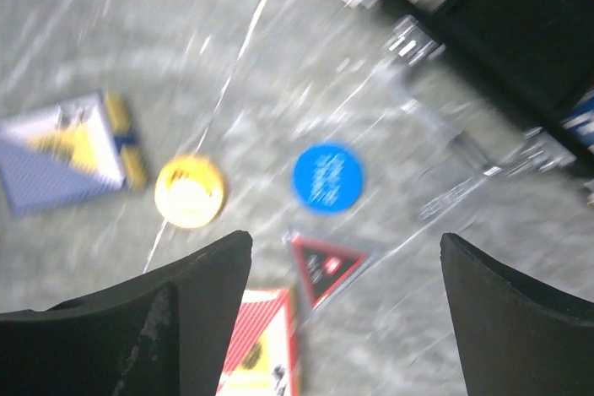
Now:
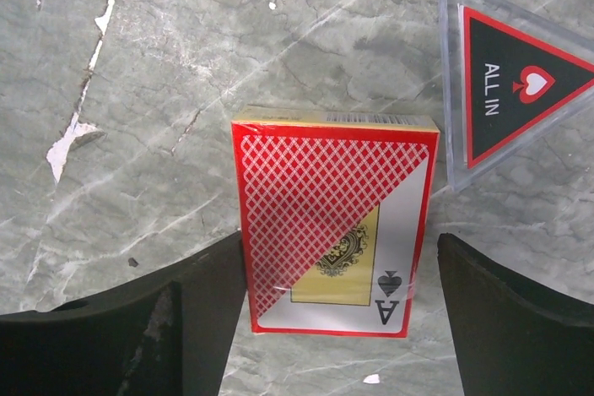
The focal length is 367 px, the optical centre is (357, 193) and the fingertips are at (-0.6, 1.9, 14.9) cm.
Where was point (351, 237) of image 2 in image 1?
[253, 350]
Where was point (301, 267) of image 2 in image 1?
[233, 365]
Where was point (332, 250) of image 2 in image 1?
[246, 356]
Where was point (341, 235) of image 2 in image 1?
[249, 348]
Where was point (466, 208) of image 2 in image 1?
[323, 329]
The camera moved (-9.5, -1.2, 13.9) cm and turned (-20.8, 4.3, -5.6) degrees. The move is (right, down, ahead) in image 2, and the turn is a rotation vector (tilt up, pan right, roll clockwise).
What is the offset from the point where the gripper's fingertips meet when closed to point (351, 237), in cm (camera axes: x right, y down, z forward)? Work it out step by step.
In image 1: (253, 350)
Lens distortion: small
With the camera's turn undone = (253, 350) rotated by (20.8, -4.3, 5.6) degrees = (224, 199)
Shift in x = 224 − 351 = -127 px
Pixels from centre = 224 − 357 = -133 px
Depth = (focal length × move right − pixels from centre × move ahead) / shift = (367 × (-9.5) − (-133) × 13.9) / (-127) = (-3486.5 − (-1848.7)) / (-127) = -1637.8 / (-127) = 12.9 cm
Right of the camera = (x − centre x) × depth / focal length = (351 − 357) × 12.9 / 367 = -0.2 cm
Down from the camera = (y − centre y) × depth / focal length = (237 − 193) × 12.9 / 367 = 1.5 cm
Offset = (right, down, depth) − fingertips = (-0.2, 1.5, 12.9) − (-0.6, 1.9, 14.9) = (0.4, -0.4, -2.0) cm
Is that point where the fingertips would close? maybe
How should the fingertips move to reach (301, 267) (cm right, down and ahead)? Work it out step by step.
In image 1: (233, 365)
Lens distortion: small
With the camera's turn undone = (233, 365) rotated by (20.8, -4.3, 5.6) degrees = (205, 210)
Shift in x = 205 − 301 = -96 px
Pixels from centre = 205 − 357 = -152 px
Depth = (focal length × move right − pixels from centre × move ahead) / shift = (367 × (-9.5) − (-152) × 13.9) / (-96) = (-3486.5 − (-2112.8)) / (-96) = -1373.7 / (-96) = 14.3 cm
Right of the camera = (x − centre x) × depth / focal length = (301 − 357) × 14.3 / 367 = -2.2 cm
Down from the camera = (y − centre y) × depth / focal length = (267 − 193) × 14.3 / 367 = 2.9 cm
Offset = (right, down, depth) − fingertips = (-2.2, 2.9, 14.3) − (-0.6, 1.9, 14.9) = (-1.6, 1.0, -0.6) cm
Is that point where the fingertips would close? yes
